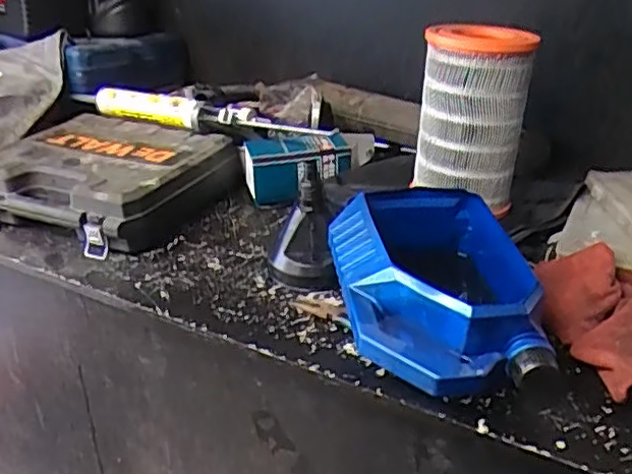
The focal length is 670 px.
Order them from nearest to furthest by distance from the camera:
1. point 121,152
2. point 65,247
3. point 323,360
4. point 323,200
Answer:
point 323,360, point 323,200, point 65,247, point 121,152

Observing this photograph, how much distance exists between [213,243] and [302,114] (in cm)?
37.5

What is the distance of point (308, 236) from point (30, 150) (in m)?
0.509

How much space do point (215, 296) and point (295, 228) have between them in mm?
143

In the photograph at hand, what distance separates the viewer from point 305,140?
1.181 metres

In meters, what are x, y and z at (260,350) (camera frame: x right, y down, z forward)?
(-0.066, 0.133, 0.787)

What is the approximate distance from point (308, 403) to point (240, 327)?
12.8cm

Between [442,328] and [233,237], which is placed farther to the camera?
[233,237]

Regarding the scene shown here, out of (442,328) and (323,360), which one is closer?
(442,328)

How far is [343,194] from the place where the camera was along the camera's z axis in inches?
41.47

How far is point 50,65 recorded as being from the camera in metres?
1.159

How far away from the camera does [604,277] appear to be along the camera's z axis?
82.7 cm

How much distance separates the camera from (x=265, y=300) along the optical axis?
88.9 cm

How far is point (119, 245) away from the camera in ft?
3.186

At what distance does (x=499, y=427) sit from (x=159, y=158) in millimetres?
683

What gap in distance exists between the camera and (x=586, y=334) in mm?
743

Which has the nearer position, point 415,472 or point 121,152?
point 415,472

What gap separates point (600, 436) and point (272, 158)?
700mm

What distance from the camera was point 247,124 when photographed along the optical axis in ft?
4.129

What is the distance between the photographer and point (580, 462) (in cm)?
63.3

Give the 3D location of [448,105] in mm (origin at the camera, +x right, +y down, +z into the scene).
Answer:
(198, -197, 994)

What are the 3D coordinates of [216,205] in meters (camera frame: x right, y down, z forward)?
(-0.164, -0.051, 1.103)

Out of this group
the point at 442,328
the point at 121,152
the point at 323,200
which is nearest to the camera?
the point at 442,328
